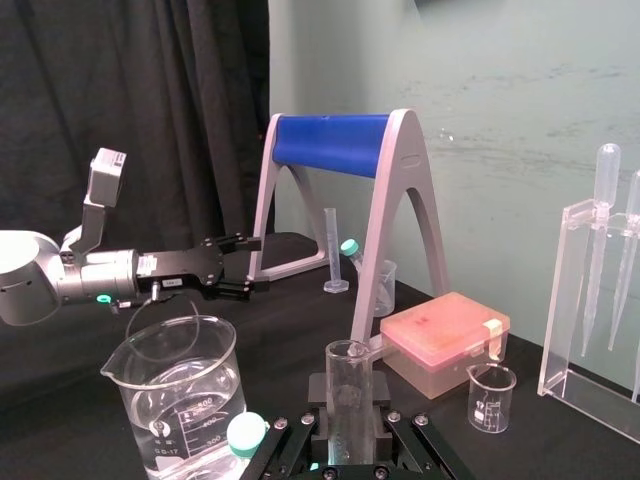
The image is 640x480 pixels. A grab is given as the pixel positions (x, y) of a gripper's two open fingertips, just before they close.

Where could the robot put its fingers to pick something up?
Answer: [[453, 394], [526, 409]]

